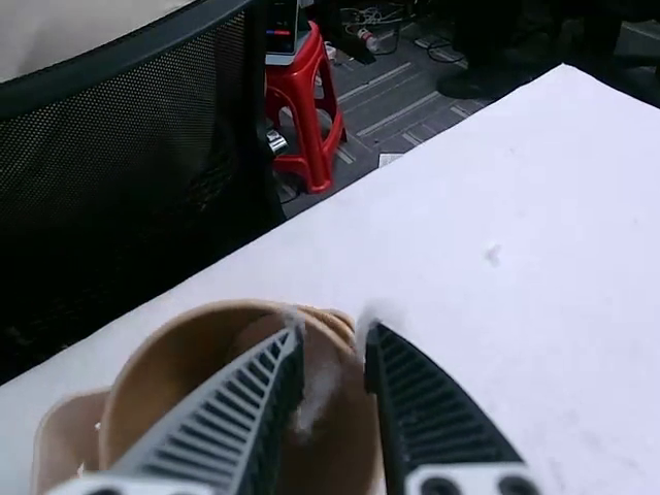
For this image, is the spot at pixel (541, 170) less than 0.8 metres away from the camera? yes
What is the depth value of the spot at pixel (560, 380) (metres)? 0.322
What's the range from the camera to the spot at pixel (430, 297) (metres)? 0.361
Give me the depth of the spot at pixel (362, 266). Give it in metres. 0.380
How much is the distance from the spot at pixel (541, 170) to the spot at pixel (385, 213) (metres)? 0.148
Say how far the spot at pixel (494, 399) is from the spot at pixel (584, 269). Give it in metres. 0.130
